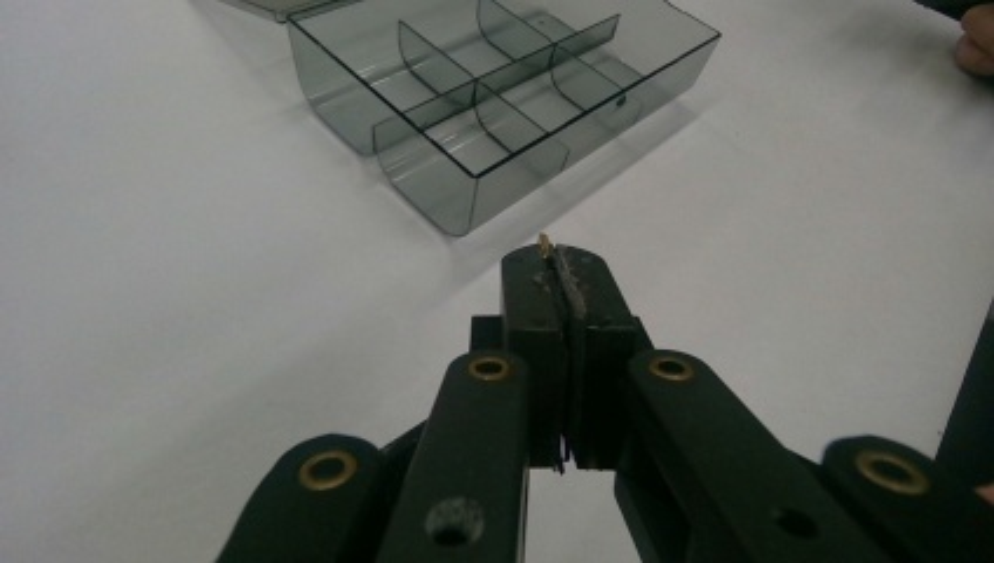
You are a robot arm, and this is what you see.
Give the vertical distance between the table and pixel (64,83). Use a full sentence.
Relative to the table, the height of pixel (64,83) is 0.0 centimetres.
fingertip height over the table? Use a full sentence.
The tool tip's height over the table is 8.4 centimetres.
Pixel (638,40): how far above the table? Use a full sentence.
Measured up from the table, pixel (638,40) is at 1.8 centimetres.
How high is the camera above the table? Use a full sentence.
The camera is 17.5 centimetres above the table.
